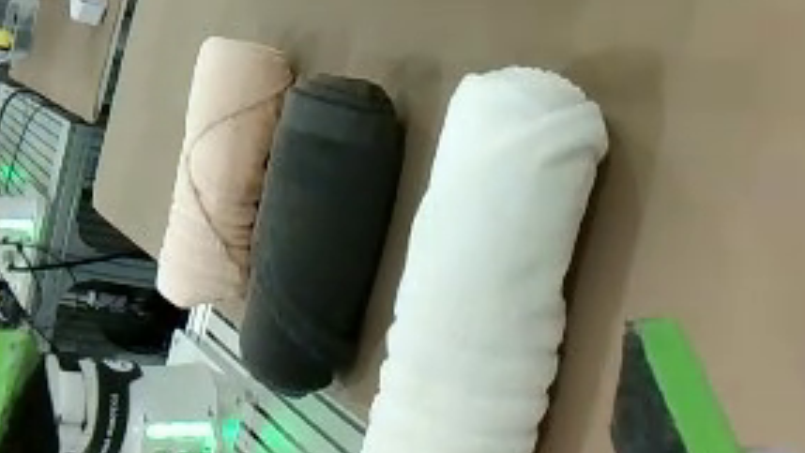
To fit around the dark grey towel at (336, 150), the fingers should spread 8.1 centimetres.
